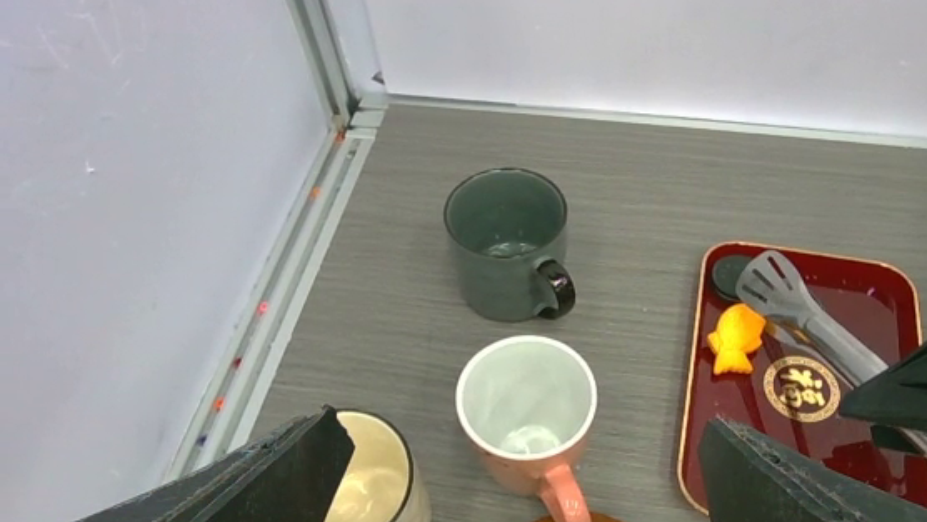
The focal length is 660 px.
Would the cream mug at (527, 387) have a bigger row number than the dark mug at (506, 215) in an image array where row 0 is the top? -> yes
Which is safer from a crop that removes the bottom part of the photo, the dark mug at (506, 215) or the cream mug at (527, 387)? -> the dark mug
